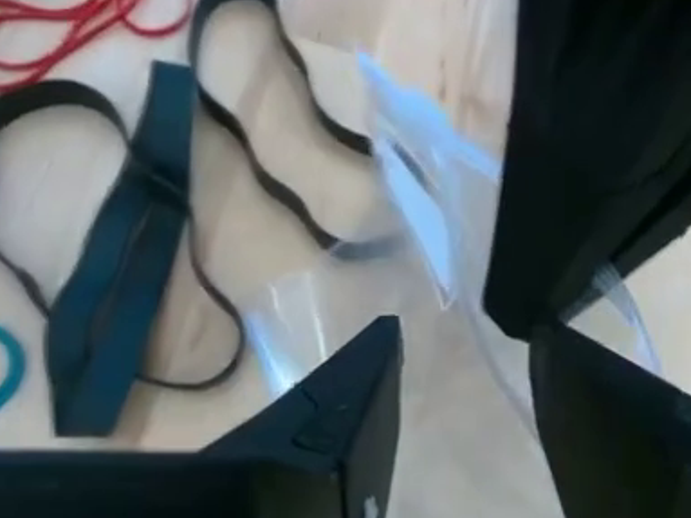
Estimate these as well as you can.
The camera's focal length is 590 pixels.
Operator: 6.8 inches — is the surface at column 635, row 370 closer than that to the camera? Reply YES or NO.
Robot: YES
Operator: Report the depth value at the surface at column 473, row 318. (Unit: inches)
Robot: 9.6 inches
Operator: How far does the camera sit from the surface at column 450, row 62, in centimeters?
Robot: 28.6 centimeters
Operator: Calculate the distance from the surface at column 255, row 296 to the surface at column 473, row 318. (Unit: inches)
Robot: 3.6 inches
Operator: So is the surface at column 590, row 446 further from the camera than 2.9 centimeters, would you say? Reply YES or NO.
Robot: YES
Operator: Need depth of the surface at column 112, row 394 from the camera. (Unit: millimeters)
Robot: 207 millimeters
